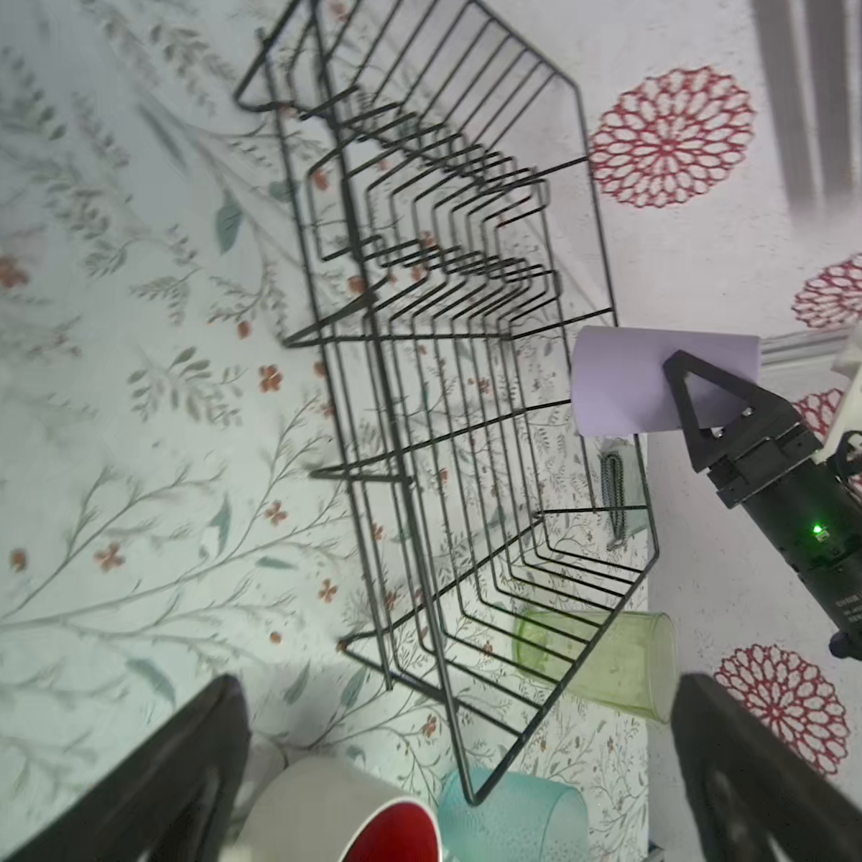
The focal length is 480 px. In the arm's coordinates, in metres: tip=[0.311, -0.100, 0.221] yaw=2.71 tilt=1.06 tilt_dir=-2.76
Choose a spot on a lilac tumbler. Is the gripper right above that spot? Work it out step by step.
Lilac tumbler: at (620, 381)
Spot straight below the gripper: (463, 705)
Offset right in the image ≈ 0.271 m
Offset up in the image ≈ 0.141 m
Image right, in the arm's axes = (cos(yaw), sin(yaw)) = (cos(2.71), sin(2.71)) = (-0.908, 0.418)
Image up, in the arm's axes = (-sin(yaw), cos(yaw)) = (-0.418, -0.908)
Move = offset right × image right + offset up × image up = 0.271 × (-0.908, 0.418) + 0.141 × (-0.418, -0.908) = (-0.305, -0.015) m
Target = tip + move = (0.311, -0.100) + (-0.305, -0.015) = (0.006, -0.115) m
Distance to move = √((-0.305)² + (-0.015)²) = 0.305 m
Lined up (within 0.02 m)? 0.305 ≥ 0.02, so no
